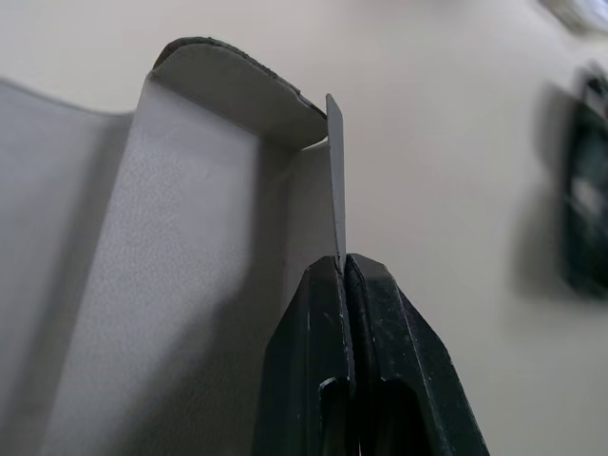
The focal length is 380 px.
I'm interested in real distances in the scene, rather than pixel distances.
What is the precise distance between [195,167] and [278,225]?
0.104 feet

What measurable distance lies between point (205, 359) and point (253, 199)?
5.2 centimetres

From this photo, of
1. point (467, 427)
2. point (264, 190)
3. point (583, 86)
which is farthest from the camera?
point (583, 86)

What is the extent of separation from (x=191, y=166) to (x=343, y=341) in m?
0.07

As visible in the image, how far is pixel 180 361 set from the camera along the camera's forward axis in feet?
0.28

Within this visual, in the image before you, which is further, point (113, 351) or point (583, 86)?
point (583, 86)

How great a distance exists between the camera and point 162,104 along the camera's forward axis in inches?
4.38

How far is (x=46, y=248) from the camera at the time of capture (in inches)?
3.59

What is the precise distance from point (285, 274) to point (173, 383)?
0.05 m

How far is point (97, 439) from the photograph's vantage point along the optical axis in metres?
0.07

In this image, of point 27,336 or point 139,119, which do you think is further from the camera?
point 139,119

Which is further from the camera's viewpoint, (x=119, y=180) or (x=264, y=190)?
(x=264, y=190)

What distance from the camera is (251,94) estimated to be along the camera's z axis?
0.11 meters

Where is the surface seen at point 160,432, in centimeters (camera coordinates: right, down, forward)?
(-3.1, 4.3, 7.9)

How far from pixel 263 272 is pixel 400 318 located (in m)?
0.05

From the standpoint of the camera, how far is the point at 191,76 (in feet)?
0.36

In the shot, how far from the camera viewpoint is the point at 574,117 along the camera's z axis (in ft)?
0.74

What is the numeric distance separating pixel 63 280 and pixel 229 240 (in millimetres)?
42

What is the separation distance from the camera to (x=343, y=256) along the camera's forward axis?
0.302ft

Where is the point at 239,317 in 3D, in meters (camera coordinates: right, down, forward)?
(-0.018, 0.023, 0.100)

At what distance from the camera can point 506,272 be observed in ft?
0.55

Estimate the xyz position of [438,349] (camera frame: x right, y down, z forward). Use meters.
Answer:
(0.023, 0.020, 0.064)

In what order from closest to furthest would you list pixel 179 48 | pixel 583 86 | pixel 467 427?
pixel 467 427 → pixel 179 48 → pixel 583 86
